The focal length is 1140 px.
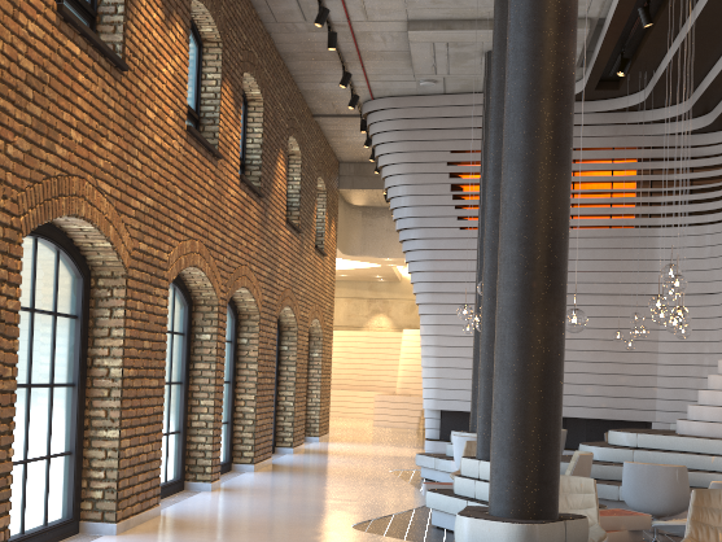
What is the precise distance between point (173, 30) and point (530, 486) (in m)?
6.44

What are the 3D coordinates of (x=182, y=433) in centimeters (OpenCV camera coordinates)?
(-207, 188, 1302)

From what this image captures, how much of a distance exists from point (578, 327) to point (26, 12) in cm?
419

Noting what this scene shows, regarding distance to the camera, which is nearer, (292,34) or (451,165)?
(292,34)

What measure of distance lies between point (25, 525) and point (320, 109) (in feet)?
44.1

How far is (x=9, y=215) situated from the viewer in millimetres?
7005

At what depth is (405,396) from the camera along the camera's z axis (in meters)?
32.1

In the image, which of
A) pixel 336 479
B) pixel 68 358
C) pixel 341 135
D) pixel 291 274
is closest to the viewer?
pixel 68 358

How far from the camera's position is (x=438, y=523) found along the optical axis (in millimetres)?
10983

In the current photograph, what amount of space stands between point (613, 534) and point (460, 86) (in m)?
10.7

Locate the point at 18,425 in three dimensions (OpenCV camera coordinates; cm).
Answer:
(-251, 113, 814)

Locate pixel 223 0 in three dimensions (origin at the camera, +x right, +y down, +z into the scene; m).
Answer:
(-1.57, -3.06, 13.15)

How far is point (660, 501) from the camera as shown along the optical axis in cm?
1046

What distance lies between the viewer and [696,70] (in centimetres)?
1634

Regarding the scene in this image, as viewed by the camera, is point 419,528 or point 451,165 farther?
point 451,165

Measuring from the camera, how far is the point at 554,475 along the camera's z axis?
6.23m

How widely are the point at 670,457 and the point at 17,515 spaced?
25.3 ft

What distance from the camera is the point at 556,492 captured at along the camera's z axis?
6.25 m

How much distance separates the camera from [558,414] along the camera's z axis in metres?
6.27

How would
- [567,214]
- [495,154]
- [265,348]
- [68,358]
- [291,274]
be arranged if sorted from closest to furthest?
[567,214] → [68,358] → [495,154] → [265,348] → [291,274]

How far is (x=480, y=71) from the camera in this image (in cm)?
1750

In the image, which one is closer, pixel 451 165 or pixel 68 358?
pixel 68 358

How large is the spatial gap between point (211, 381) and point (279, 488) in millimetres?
1707
